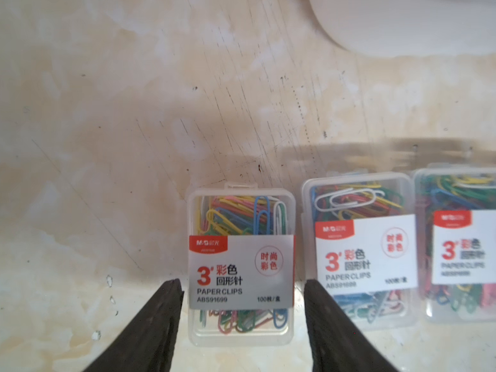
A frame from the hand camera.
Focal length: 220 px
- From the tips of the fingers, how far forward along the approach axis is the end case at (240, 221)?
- 1.6 cm
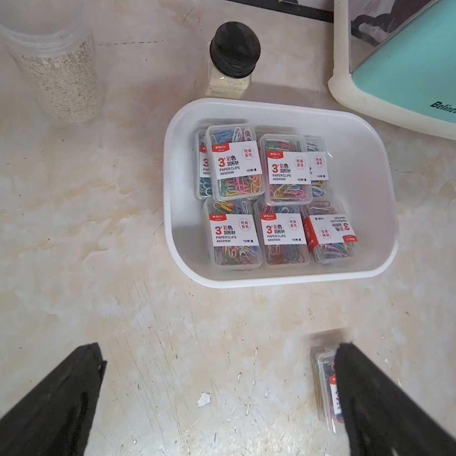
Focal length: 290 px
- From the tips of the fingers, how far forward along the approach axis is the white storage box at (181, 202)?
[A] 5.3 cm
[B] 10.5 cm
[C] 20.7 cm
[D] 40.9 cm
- [C] 20.7 cm
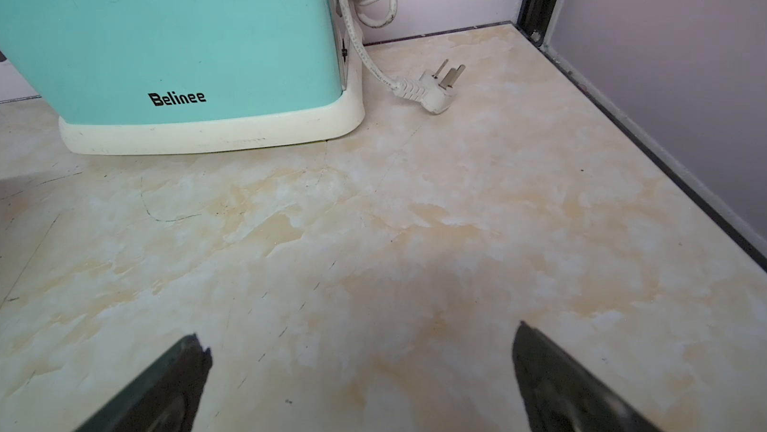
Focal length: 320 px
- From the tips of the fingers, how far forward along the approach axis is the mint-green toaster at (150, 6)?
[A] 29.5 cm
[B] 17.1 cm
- [B] 17.1 cm
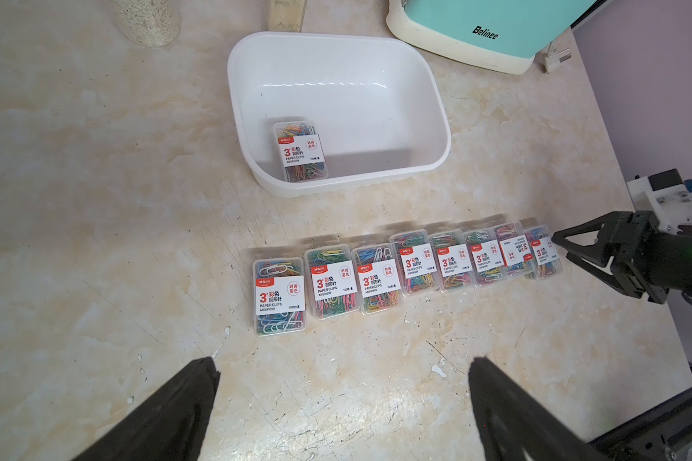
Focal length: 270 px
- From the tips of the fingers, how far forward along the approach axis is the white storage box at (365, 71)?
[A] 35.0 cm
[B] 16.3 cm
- [A] 35.0 cm
